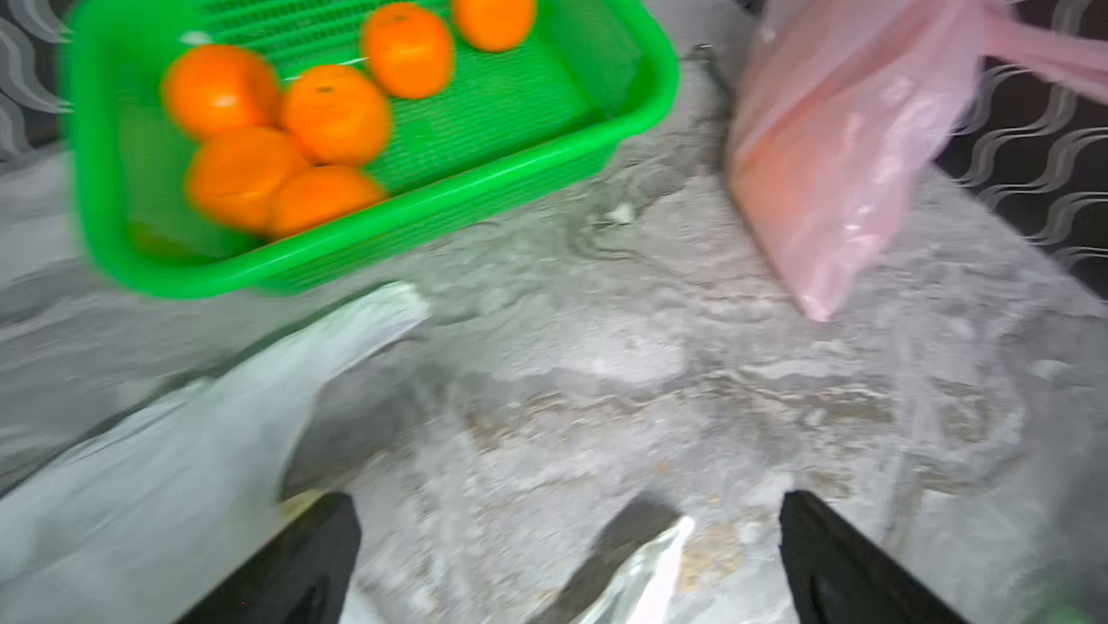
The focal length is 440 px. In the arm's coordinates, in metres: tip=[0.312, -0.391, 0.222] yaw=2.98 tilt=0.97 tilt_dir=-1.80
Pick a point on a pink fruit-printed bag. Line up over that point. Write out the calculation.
Pink fruit-printed bag: at (888, 14)
Where the gripper would land: (545, 527)
Offset right in the picture ≈ 0.204 m
Offset up in the picture ≈ 0.260 m
Picture right, in the arm's axes = (cos(yaw), sin(yaw)) = (cos(2.98), sin(2.98)) = (-0.987, 0.161)
Picture up, in the arm's axes = (-sin(yaw), cos(yaw)) = (-0.161, -0.987)
Move = offset right × picture right + offset up × picture up = 0.204 × (-0.987, 0.161) + 0.260 × (-0.161, -0.987) = (-0.243, -0.224) m
Target = tip + move = (0.312, -0.391) + (-0.243, -0.224) = (0.069, -0.615) m
Distance to move = √((-0.243)² + (-0.224)²) = 0.330 m
Lined up to begin with (within 0.02 m)? 0.330 ≥ 0.02, so no
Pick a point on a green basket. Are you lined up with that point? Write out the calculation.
Green basket: at (536, 113)
Where the gripper would land: (545, 527)
Offset right in the picture ≈ -0.016 m
Offset up in the picture ≈ 0.322 m
Picture right, in the arm's axes = (cos(yaw), sin(yaw)) = (cos(2.98), sin(2.98)) = (-0.987, 0.161)
Picture up, in the arm's axes = (-sin(yaw), cos(yaw)) = (-0.161, -0.987)
Move = offset right × picture right + offset up × picture up = -0.016 × (-0.987, 0.161) + 0.322 × (-0.161, -0.987) = (-0.036, -0.320) m
Target = tip + move = (0.312, -0.391) + (-0.036, -0.320) = (0.276, -0.711) m
Distance to move = √((-0.036)² + (-0.320)²) = 0.322 m
Lined up (within 0.02 m)? 0.322 ≥ 0.02, so no
